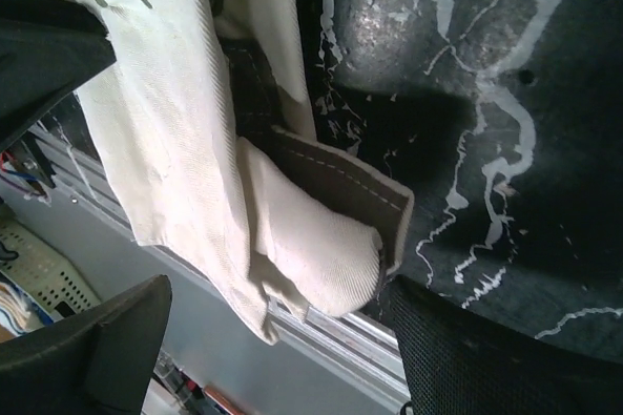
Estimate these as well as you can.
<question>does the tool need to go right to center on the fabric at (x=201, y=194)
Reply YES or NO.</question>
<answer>NO</answer>
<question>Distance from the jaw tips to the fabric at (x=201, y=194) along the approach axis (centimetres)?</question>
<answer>about 5.0 centimetres</answer>
